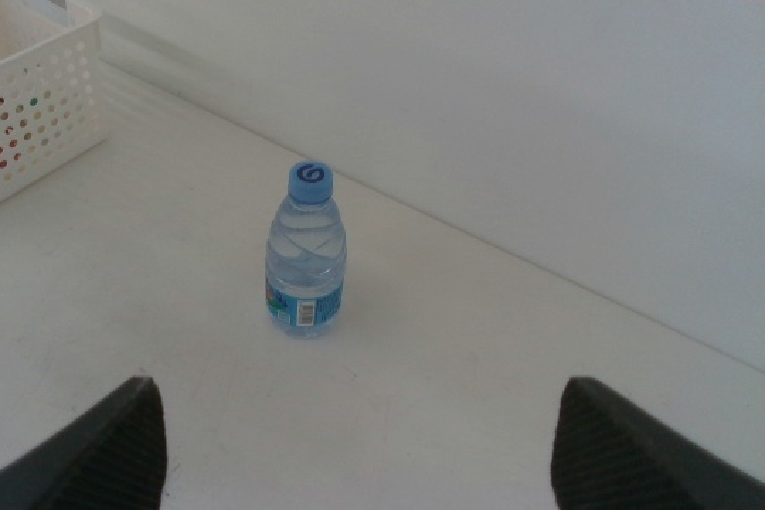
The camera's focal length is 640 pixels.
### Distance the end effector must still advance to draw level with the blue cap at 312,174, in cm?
Around 33.8 cm forward.

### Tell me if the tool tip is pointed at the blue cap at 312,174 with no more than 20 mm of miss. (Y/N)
N.

